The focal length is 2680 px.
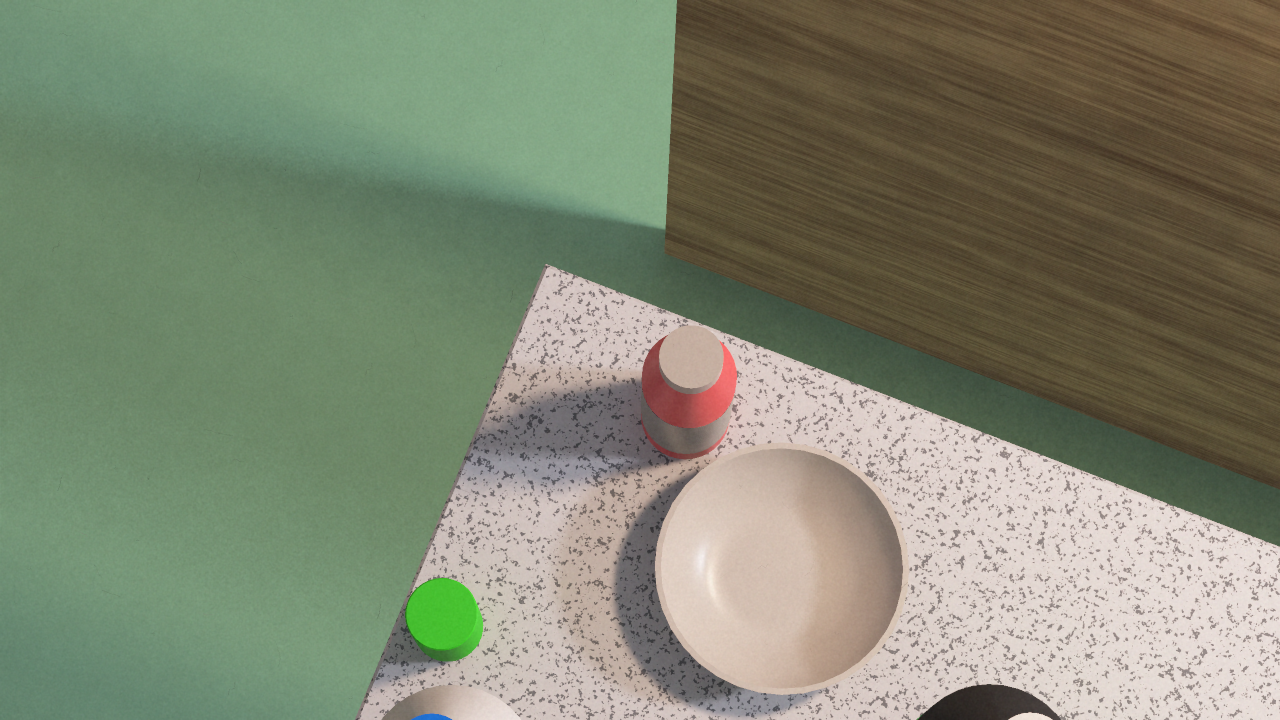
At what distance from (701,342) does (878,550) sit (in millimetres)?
170

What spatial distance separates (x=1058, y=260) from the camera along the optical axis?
180.0 cm

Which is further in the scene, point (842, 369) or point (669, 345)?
point (842, 369)

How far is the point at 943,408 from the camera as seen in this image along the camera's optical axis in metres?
2.150

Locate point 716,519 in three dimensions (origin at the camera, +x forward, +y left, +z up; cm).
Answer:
(135.5, -3.9, -8.1)

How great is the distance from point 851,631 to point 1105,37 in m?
0.344

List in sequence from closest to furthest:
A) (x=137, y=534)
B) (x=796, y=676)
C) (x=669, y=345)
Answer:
(x=669, y=345)
(x=796, y=676)
(x=137, y=534)

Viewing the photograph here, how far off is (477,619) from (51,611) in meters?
0.898

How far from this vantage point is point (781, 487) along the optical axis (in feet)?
4.453

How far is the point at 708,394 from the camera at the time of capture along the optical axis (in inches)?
49.65

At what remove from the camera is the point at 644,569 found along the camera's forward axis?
1357 millimetres

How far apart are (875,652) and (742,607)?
0.241 ft

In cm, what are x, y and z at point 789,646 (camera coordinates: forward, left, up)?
(134.3, -7.5, -14.4)

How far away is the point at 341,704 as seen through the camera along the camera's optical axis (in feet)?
6.874

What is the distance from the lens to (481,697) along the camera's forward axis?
1.149m

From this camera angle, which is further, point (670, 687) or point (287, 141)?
point (287, 141)

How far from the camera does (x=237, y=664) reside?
82.75 inches

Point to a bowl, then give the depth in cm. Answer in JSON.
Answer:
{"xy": [781, 568], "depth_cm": 135.4}
